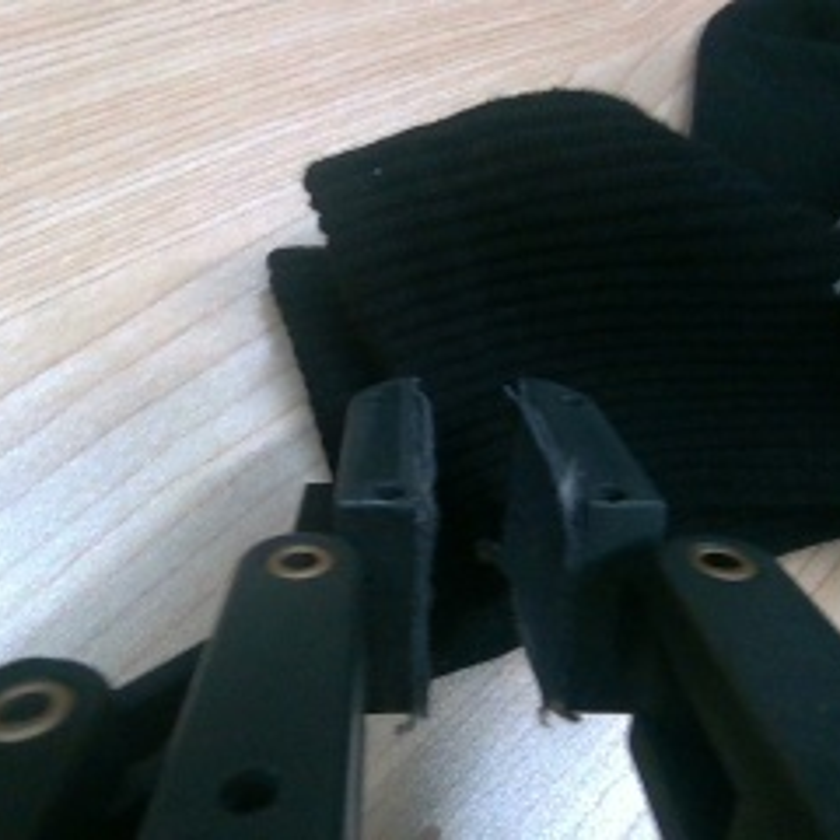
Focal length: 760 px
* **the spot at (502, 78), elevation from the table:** 0 cm.
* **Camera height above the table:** 12 cm.
